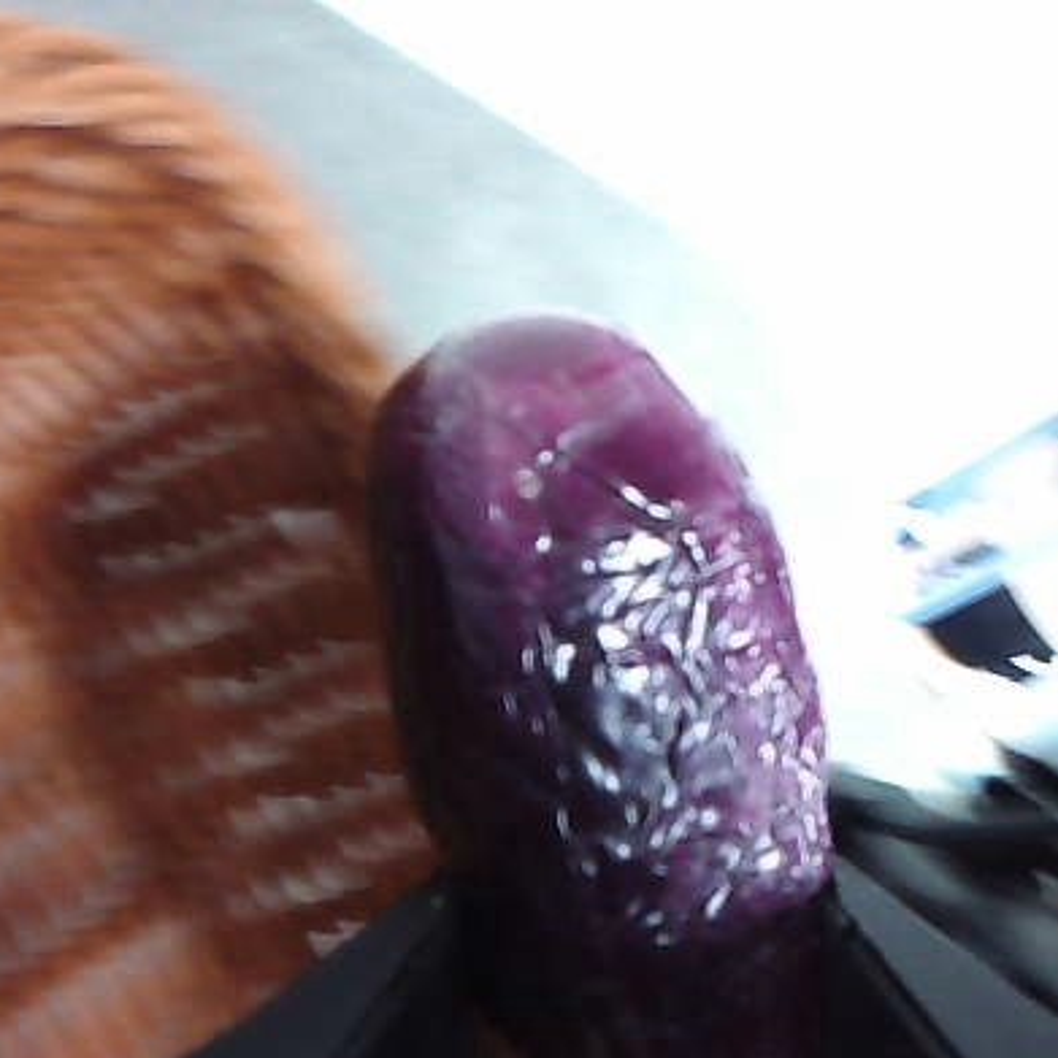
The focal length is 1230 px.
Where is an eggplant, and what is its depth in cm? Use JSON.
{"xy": [612, 815], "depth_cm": 11.1}
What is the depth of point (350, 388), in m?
0.220
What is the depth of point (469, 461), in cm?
10.9
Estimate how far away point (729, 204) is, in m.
0.929
